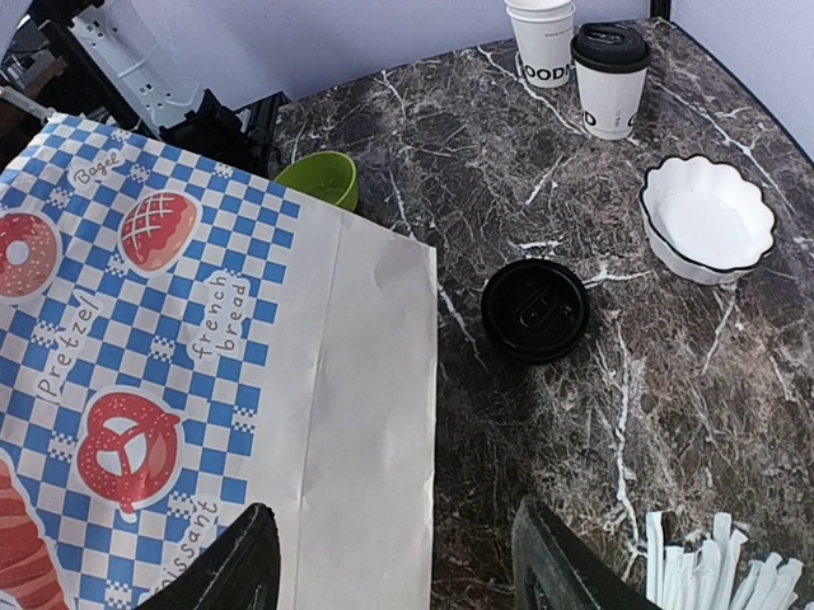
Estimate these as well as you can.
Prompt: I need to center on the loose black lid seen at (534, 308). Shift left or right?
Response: right

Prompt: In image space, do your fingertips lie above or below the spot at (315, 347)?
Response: below

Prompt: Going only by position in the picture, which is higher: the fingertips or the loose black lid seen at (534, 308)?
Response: the loose black lid seen at (534, 308)

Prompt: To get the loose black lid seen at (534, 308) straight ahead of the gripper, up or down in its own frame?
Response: down

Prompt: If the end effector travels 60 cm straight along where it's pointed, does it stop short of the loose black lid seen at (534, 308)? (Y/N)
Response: N

